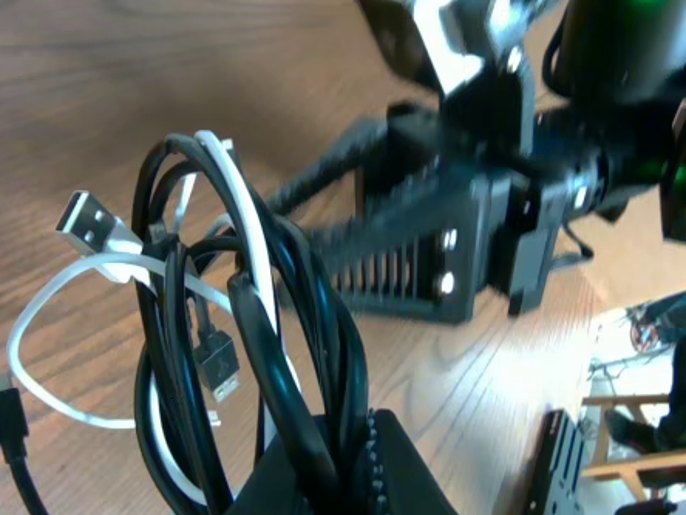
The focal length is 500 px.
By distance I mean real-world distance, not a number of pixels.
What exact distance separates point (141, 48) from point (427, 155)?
1.128ft

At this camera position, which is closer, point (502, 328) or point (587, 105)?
point (587, 105)

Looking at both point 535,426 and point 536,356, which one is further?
point 536,356

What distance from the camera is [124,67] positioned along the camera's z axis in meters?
0.41

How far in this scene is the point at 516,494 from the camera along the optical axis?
55.8 cm

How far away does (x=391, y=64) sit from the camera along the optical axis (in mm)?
200

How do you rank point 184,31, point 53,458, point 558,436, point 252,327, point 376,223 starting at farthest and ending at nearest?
1. point 558,436
2. point 184,31
3. point 53,458
4. point 376,223
5. point 252,327

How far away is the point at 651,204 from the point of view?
2.681 ft

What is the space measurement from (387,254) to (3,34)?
1.133 feet

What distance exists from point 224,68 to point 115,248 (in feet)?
1.33

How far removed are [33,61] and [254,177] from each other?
0.19 m

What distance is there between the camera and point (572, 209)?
227 millimetres

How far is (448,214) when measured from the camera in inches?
6.96

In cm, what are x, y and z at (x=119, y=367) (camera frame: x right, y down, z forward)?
(-14.5, 7.1, 32.5)

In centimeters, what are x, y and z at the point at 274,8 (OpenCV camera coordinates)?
(-8.1, -29.2, 58.9)

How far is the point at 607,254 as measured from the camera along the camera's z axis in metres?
0.90

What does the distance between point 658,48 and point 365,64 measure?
1.718 ft

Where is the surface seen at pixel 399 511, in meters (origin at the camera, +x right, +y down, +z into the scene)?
(0.007, 0.031, 0.060)

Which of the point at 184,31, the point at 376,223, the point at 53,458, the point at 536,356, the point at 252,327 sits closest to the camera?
the point at 252,327

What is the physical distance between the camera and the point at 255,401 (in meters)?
0.38

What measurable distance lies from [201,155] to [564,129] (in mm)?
176

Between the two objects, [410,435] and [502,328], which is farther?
[502,328]

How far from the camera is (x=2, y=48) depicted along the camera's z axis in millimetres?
350
